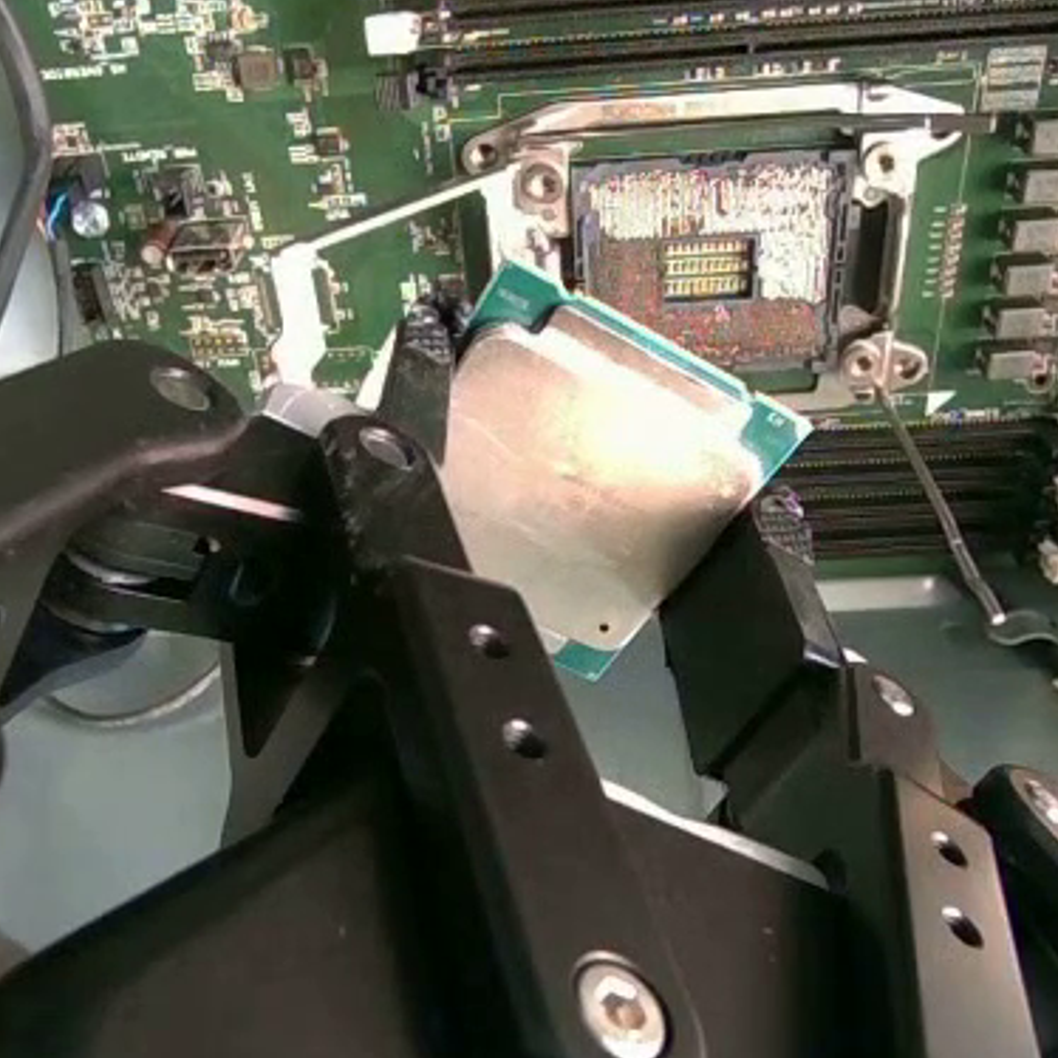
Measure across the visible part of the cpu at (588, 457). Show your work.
Real size ≈ 4.2 cm
Edges: (464, 349), (701, 556)
Size in pixels = √((701 - 464)² + (556 - 349)²) = 315 px
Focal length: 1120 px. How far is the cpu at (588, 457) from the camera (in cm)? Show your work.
Distance = focal length × real size / size in pixels = 1120 × 4.2 / 315 = 14.9 cm
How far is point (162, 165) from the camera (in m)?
0.237
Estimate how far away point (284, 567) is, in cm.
11.4
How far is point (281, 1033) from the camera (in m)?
0.060
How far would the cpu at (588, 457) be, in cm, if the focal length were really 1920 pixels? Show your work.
Distance = focal length × real size / size in pixels = 1920 × 4.2 / 315 = 25.6 cm
